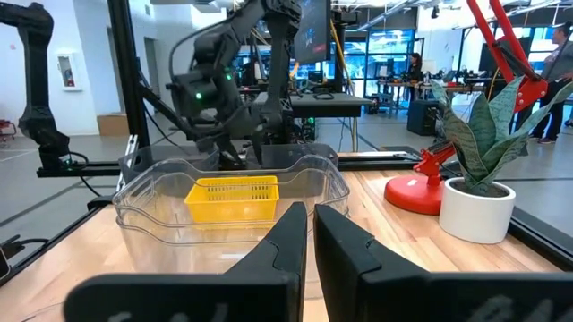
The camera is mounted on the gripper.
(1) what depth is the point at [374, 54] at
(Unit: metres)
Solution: Roughly 5.135 m.
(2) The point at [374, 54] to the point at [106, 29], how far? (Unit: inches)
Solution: Roughly 169.7 in.
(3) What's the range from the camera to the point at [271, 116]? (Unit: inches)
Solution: Roughly 23.7 in.
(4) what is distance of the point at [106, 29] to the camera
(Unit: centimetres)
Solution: Roughly 423.9 cm.
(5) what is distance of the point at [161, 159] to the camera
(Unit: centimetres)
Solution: Roughly 74.6 cm.
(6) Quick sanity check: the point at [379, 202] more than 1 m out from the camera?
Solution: No.
